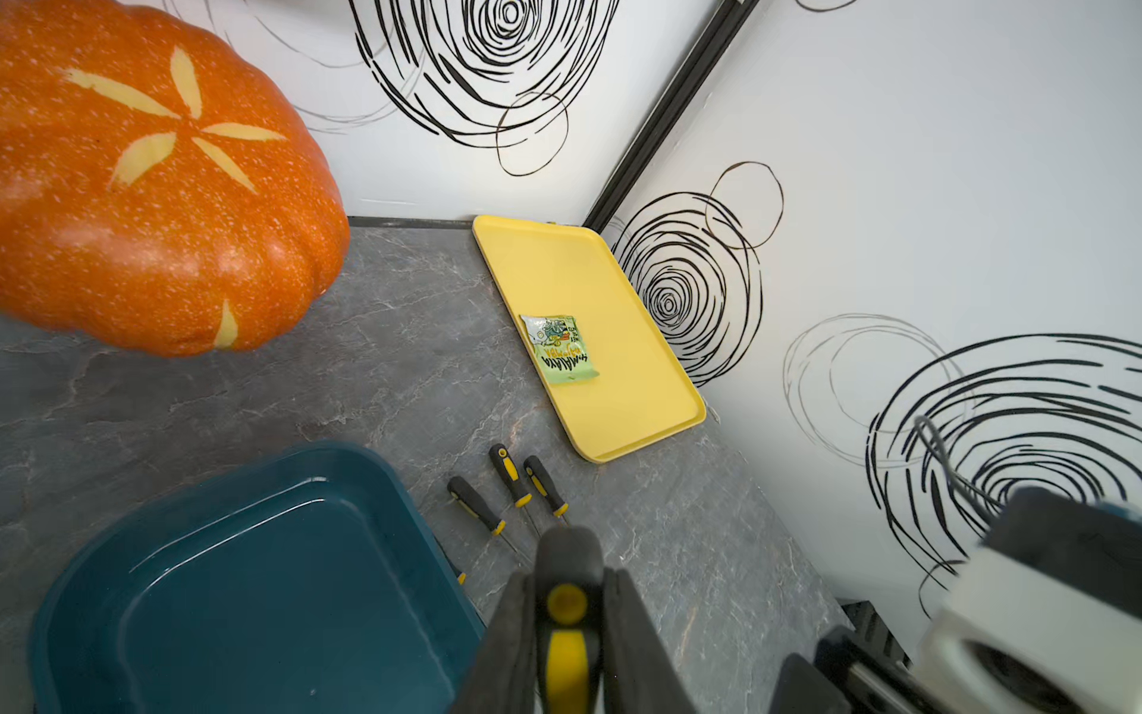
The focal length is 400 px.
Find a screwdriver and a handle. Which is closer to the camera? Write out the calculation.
Screwdriver: pixel (461, 489), depth ≈ 35.3 cm
Handle: pixel (501, 459), depth ≈ 39.2 cm
Comparison: 35.3 < 39.2
Answer: screwdriver
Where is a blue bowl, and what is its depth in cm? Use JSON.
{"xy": [267, 593], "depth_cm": 26.2}
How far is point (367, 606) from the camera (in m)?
0.285
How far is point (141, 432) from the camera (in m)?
0.277
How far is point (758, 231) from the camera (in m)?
0.602
